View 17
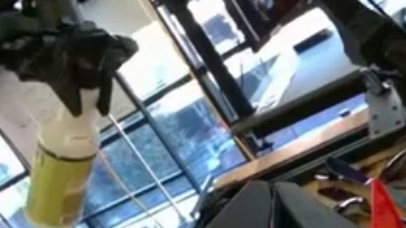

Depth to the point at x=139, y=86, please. 3744 millimetres
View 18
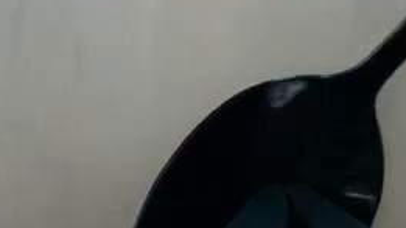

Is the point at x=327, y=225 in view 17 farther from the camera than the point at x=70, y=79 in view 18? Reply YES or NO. NO
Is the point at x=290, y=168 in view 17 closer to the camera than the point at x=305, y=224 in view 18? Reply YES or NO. NO
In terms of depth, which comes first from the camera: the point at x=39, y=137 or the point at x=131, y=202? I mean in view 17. the point at x=39, y=137
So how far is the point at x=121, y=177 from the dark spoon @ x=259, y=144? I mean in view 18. 31 millimetres
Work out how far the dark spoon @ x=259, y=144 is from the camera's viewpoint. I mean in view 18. 106 millimetres
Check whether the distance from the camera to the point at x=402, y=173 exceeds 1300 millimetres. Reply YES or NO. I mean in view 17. NO
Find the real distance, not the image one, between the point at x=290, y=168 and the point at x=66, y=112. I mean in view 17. 376 millimetres
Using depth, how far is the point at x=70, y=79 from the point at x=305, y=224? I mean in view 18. 63 millimetres
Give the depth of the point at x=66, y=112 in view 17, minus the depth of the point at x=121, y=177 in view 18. 457 millimetres
